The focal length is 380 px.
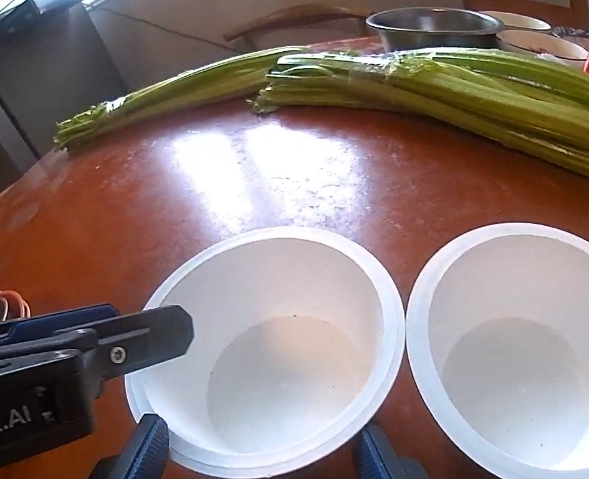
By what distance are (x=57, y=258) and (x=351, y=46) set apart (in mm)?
505

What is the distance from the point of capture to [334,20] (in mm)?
1083

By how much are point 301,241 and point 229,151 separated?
221 millimetres

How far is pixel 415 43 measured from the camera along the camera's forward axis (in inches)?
14.67

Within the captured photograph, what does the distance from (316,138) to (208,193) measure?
0.107 meters

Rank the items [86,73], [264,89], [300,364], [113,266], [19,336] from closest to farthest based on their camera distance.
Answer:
[19,336] → [300,364] → [113,266] → [264,89] → [86,73]

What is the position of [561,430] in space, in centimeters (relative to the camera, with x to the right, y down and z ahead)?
(11.6, 7.2, 11.9)

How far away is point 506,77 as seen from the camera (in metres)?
0.265

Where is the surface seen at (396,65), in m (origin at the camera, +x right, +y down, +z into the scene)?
(0.087, -0.153, 0.300)

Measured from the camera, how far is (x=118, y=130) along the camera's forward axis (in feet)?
1.679

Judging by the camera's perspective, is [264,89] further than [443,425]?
Yes

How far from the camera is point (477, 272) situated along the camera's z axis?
143 millimetres

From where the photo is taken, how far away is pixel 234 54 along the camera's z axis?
1.217 m

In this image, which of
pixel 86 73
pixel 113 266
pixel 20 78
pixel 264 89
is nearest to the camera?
pixel 113 266

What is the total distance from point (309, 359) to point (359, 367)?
0.025 metres

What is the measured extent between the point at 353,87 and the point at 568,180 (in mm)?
204

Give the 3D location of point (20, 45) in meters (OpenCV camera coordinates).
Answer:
(-0.703, -0.583, 0.755)

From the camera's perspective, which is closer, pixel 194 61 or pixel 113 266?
pixel 113 266

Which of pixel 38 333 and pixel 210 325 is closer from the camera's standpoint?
pixel 38 333

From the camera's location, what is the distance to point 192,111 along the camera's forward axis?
473 millimetres

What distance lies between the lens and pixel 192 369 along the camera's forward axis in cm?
16.2

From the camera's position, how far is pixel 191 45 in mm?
1192

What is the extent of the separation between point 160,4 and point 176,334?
1342 millimetres
